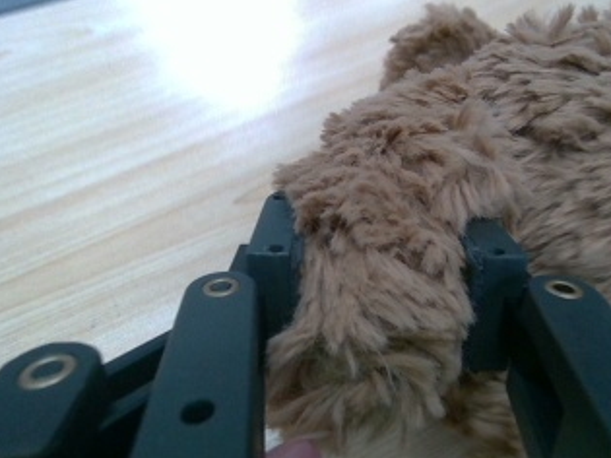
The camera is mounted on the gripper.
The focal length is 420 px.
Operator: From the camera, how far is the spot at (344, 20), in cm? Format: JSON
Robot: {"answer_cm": 28}
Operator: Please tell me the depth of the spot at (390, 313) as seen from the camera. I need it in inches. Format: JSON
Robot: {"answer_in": 3}
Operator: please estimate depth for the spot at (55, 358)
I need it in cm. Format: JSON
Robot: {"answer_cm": 6}
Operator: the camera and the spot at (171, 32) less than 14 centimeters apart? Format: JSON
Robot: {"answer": false}
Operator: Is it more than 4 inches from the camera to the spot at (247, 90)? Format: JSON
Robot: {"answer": true}
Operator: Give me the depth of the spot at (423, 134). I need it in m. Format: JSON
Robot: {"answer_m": 0.10}
